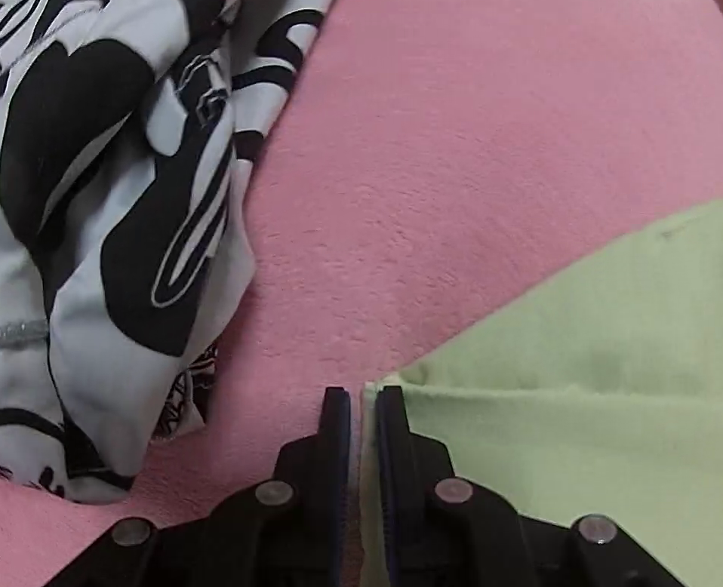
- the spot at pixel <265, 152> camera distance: 144 mm
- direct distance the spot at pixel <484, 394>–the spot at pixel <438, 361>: 17 mm
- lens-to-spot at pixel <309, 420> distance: 119 mm
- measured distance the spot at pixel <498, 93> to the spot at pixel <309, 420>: 120 mm
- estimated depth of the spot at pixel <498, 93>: 142 mm
